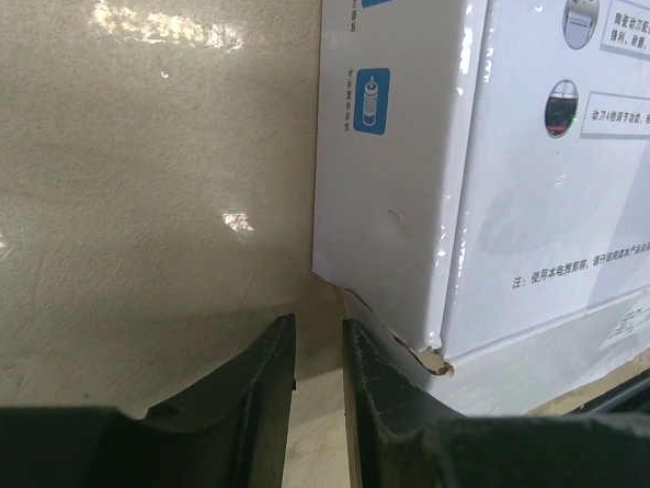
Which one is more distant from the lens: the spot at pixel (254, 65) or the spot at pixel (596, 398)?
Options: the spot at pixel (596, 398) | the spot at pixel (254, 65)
the spot at pixel (596, 398)
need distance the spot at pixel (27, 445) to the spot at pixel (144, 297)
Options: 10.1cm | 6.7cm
10.1cm
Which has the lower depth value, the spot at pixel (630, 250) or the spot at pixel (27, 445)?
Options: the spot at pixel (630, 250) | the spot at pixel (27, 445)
the spot at pixel (27, 445)
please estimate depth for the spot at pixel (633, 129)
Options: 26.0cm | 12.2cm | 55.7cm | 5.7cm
12.2cm
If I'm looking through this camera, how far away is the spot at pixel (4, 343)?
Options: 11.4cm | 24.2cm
11.4cm
